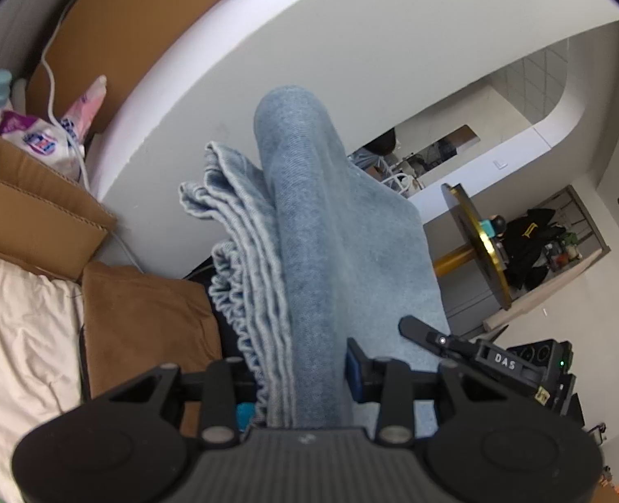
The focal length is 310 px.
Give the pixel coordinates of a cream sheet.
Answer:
(27, 334)

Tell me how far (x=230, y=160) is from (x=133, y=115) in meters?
0.43

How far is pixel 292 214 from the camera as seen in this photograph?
0.12 m

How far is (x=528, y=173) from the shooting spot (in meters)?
1.89

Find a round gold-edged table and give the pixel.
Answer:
(478, 247)

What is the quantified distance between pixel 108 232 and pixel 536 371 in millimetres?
561

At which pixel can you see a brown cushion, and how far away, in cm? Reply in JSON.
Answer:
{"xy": [146, 320], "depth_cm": 40.9}

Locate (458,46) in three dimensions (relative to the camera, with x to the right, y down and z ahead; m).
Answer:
(0.211, -0.298, 0.324)

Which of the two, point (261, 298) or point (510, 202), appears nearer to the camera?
point (261, 298)

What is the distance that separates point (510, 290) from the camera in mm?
2323

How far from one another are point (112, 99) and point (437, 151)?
3.46 meters

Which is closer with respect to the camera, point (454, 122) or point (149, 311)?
point (149, 311)

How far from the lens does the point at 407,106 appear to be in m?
0.42

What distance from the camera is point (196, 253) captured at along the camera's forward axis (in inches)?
22.23

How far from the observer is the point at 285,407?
0.10 metres

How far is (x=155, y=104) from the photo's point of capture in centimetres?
36.6

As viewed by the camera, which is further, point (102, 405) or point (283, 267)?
point (283, 267)

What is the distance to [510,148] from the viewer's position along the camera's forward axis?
1.86 meters

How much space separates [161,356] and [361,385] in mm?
397

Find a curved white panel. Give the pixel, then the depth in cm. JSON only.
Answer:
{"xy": [293, 59], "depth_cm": 31.7}

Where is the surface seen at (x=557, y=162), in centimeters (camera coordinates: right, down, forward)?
(204.9, -79.7, 182.2)
